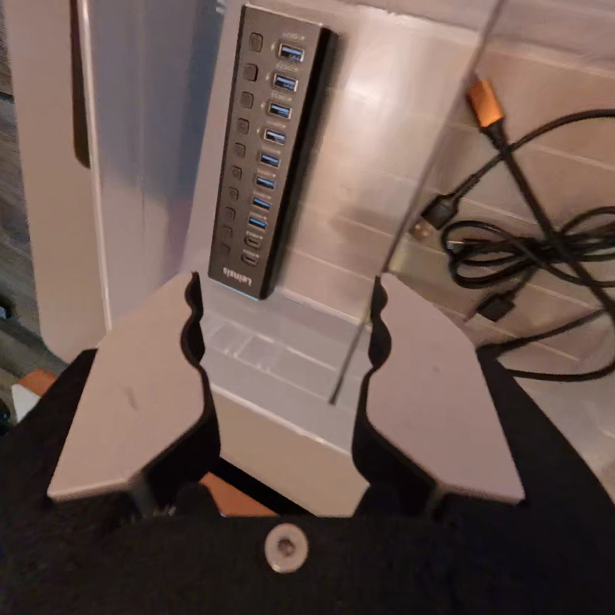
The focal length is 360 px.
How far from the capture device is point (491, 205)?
0.207 m

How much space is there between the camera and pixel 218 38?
21.3cm

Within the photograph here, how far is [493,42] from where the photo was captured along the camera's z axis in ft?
0.574

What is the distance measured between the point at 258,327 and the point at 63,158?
0.229 metres

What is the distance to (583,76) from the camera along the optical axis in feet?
0.559

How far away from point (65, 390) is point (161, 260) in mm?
194

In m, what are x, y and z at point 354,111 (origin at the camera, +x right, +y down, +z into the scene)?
(0.026, -0.114, 0.207)

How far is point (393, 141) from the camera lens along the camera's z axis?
208 millimetres

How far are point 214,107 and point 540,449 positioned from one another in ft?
0.828

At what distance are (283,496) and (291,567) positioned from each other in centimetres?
41.2

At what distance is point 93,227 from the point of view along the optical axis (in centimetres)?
31.7

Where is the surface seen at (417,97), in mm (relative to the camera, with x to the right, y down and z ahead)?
(58, -113, 195)

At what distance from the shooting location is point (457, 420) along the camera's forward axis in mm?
73

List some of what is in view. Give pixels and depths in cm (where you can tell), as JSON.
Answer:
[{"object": "clear plastic tray", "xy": [324, 421]}, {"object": "black USB hub", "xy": [273, 151], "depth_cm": 21.0}, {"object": "copper-coloured plug", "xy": [485, 105], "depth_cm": 18.1}]

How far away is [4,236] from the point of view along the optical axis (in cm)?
145.0
